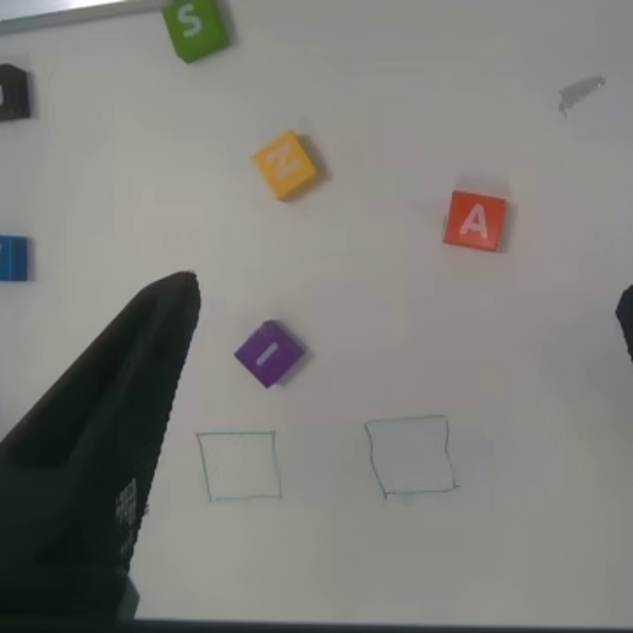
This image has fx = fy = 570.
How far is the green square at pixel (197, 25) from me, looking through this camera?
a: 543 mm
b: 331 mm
b

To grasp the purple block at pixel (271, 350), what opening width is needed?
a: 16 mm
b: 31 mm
b

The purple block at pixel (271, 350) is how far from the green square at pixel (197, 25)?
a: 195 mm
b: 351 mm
a

